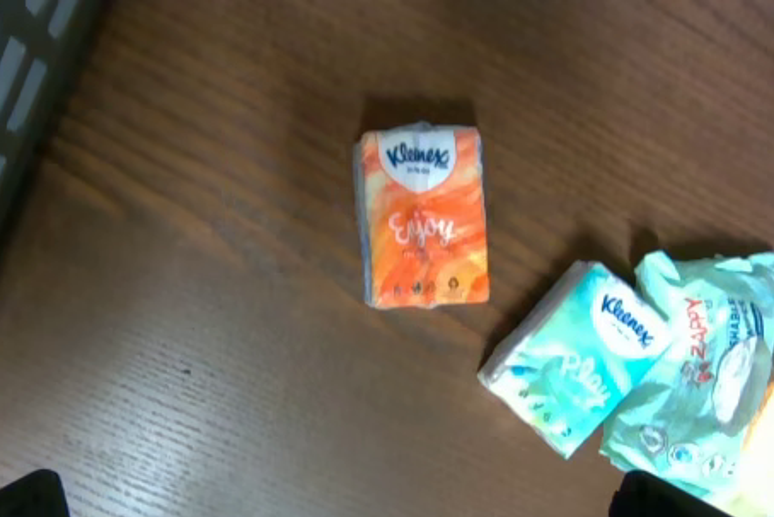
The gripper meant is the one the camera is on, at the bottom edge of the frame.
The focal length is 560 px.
### Distance, please: fingertips to the orange Kleenex pack at pixel column 420, row 161. Use m. Leave out the unit.
0.169

### Distance, please: fingertips to the teal packet at pixel column 590, row 340. Use m. Leave out the unit.
0.182

